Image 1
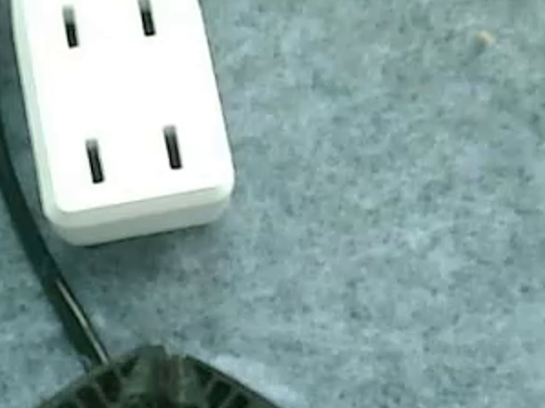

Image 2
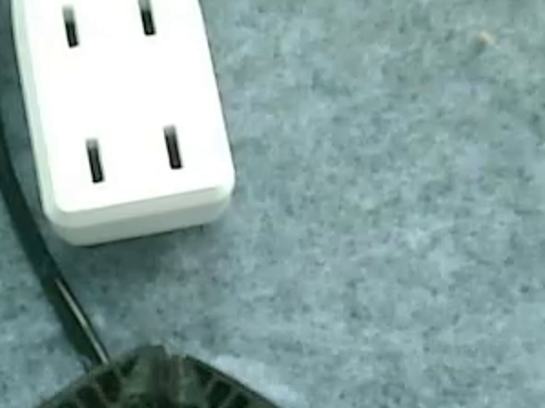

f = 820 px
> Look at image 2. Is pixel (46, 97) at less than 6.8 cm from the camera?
No
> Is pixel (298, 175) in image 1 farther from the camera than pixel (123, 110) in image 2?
Yes
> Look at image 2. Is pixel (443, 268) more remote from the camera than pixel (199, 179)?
Yes
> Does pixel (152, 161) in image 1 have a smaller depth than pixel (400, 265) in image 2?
Yes
